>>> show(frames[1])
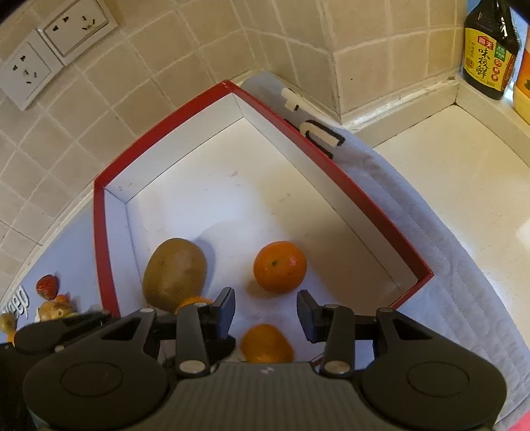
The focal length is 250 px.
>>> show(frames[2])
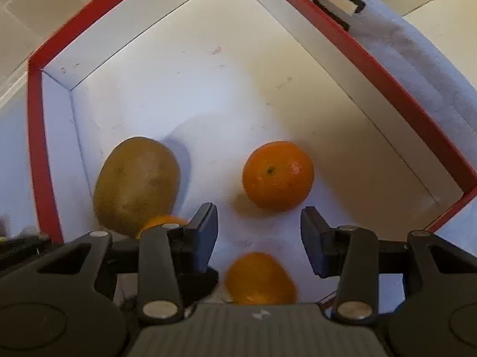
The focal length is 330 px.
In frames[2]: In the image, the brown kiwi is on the left.
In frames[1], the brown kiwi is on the left.
